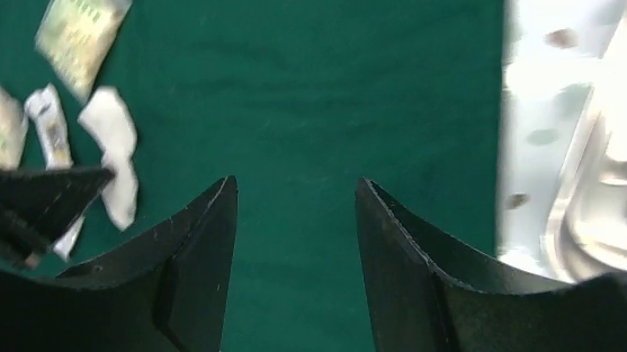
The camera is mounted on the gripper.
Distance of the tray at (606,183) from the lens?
207 mm.
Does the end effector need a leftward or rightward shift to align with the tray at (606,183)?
Right.
